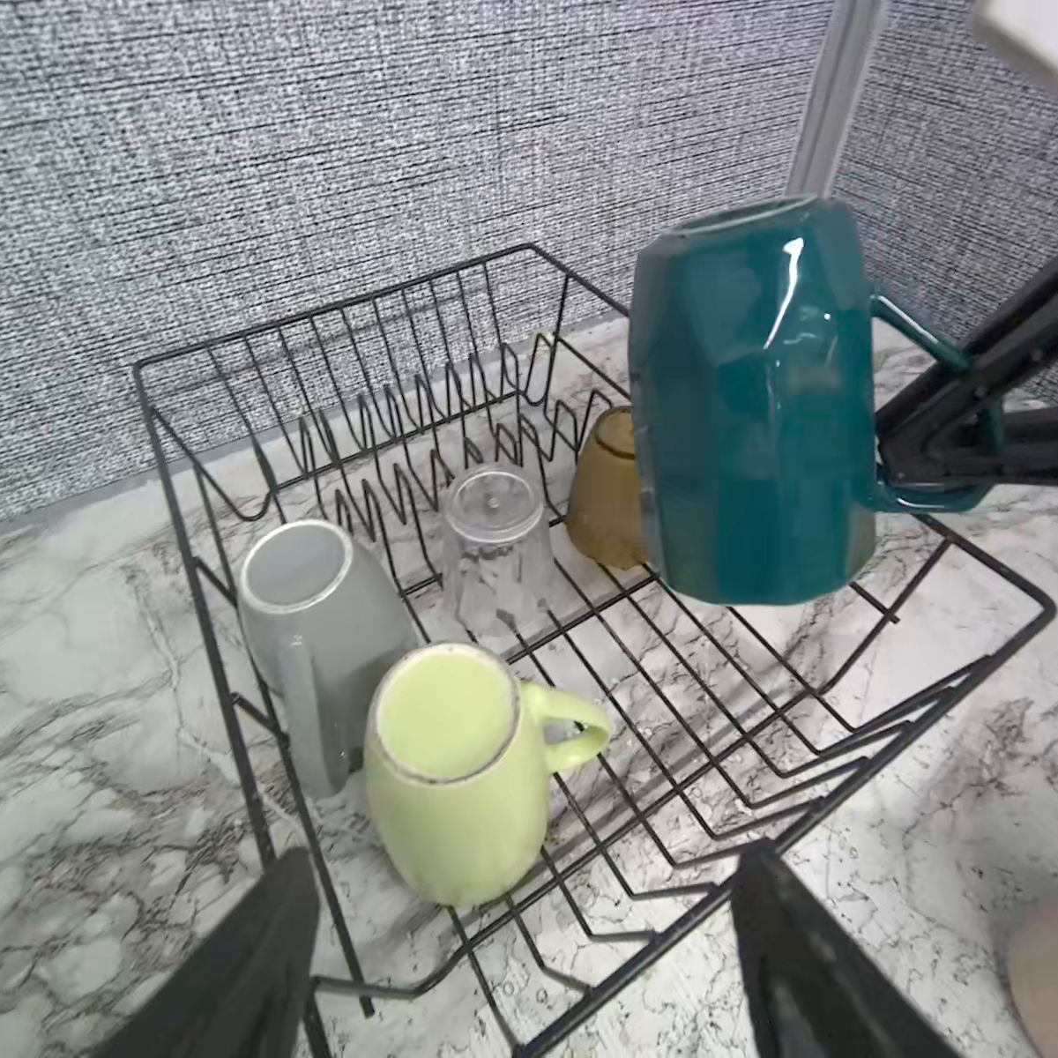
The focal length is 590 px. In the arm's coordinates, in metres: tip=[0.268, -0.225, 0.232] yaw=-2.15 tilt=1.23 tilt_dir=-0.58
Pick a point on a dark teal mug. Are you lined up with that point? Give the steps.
Dark teal mug: at (749, 403)
Where the gripper would land, going straight down: (512, 1041)
Error right in the image ≈ 0.066 m
Error up in the image ≈ 0.110 m
Image right, in the arm's axes = (cos(yaw), sin(yaw)) = (cos(-2.15), sin(-2.15)) = (-0.547, -0.837)
Image up, in the arm's axes = (-sin(yaw), cos(yaw)) = (0.837, -0.547)
Move = error right × image right + error up × image up = 0.066 × (-0.547, -0.837) + 0.110 × (0.837, -0.547) = (0.056, -0.115) m
New position = tip + move = (0.268, -0.225) + (0.056, -0.115) = (0.324, -0.340) m
Distance to move = √(0.056² + (-0.115)²) = 0.128 m
Lined up (within 0.02 m)? 0.128 ≥ 0.02, so no
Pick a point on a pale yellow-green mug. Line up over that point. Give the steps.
Pale yellow-green mug: at (451, 779)
Where the gripper would land, going straight down: (512, 1041)
Error right in the image ≈ -0.021 m
Error up in the image ≈ 0.056 m
Image right, in the arm's axes = (cos(yaw), sin(yaw)) = (cos(-2.15), sin(-2.15)) = (-0.547, -0.837)
Image up, in the arm's axes = (-sin(yaw), cos(yaw)) = (0.837, -0.547)
Move = error right × image right + error up × image up = -0.021 × (-0.547, -0.837) + 0.056 × (0.837, -0.547) = (0.058, -0.013) m
New position = tip + move = (0.268, -0.225) + (0.058, -0.013) = (0.326, -0.238) m
Distance to move = √(0.058² + (-0.013)²) = 0.059 m
Lined up to begin with (within 0.02 m)? 0.059 ≥ 0.02, so no
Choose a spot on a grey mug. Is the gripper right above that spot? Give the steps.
Grey mug: at (326, 623)
Where the gripper would land, going straight down: (512, 1041)
Error right in the image ≈ -0.084 m
Error up in the image ≈ 0.129 m
Image right, in the arm's axes = (cos(yaw), sin(yaw)) = (cos(-2.15), sin(-2.15)) = (-0.547, -0.837)
Image up, in the arm's axes = (-sin(yaw), cos(yaw)) = (0.837, -0.547)
Move = error right × image right + error up × image up = -0.084 × (-0.547, -0.837) + 0.129 × (0.837, -0.547) = (0.154, 0.000) m
New position = tip + move = (0.268, -0.225) + (0.154, 0.000) = (0.422, -0.225) m
Distance to move = √(0.154² + 0.000²) = 0.154 m
Lined up (within 0.02 m)? 0.154 ≥ 0.02, so no
